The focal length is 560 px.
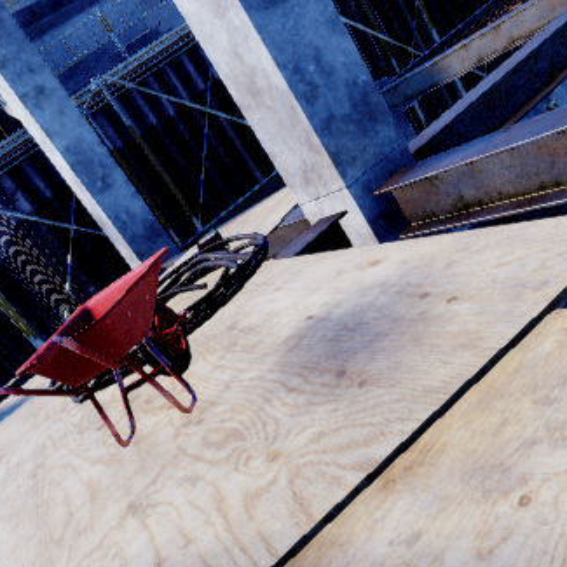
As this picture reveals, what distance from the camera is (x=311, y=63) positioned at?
391 cm

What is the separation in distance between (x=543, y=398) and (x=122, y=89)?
13013mm

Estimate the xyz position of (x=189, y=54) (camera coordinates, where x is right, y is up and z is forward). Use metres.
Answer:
(-2.30, 5.19, 13.95)

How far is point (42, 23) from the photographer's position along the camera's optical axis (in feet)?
52.1

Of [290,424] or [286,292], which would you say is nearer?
[290,424]

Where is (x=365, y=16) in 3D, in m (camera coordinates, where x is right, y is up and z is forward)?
(2.02, 6.85, 16.58)

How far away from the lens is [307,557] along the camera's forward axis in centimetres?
118

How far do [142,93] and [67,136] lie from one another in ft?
19.0

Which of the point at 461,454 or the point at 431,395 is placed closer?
the point at 461,454

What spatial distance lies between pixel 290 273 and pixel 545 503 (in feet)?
7.38

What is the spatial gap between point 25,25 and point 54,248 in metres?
7.56

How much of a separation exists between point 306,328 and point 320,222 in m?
2.13

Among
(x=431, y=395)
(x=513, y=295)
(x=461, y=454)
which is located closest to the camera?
(x=461, y=454)

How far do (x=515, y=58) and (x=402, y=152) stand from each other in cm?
177

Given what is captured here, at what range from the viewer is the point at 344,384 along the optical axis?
5.46 ft

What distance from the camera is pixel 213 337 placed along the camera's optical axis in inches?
116

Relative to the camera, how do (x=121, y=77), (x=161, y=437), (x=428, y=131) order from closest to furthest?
(x=161, y=437)
(x=428, y=131)
(x=121, y=77)

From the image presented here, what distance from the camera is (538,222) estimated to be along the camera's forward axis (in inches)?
75.3

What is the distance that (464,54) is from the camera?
9.19 meters

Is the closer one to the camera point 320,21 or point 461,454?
point 461,454

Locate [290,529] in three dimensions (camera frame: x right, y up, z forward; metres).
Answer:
(0.02, -0.56, 1.19)

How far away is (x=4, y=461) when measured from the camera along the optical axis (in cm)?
329

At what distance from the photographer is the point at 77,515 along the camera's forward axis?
6.26 ft
